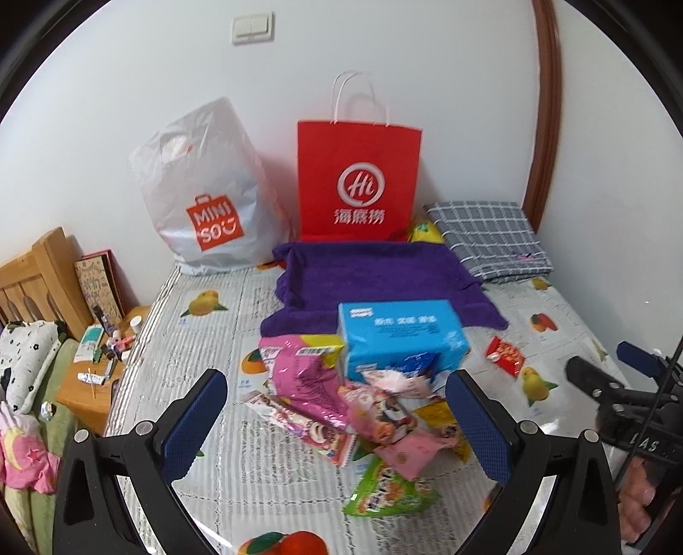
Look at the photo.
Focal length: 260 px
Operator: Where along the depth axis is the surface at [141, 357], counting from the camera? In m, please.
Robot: Looks like 0.307m.
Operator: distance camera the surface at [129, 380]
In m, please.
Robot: Close to 0.272m.
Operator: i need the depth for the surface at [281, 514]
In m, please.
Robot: 0.179m or so.
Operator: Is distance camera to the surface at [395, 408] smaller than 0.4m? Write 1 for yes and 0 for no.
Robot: 1
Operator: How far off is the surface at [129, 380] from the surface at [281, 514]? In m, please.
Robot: It's about 0.275m.
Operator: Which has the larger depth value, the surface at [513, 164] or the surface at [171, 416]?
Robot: I'd go with the surface at [513, 164].
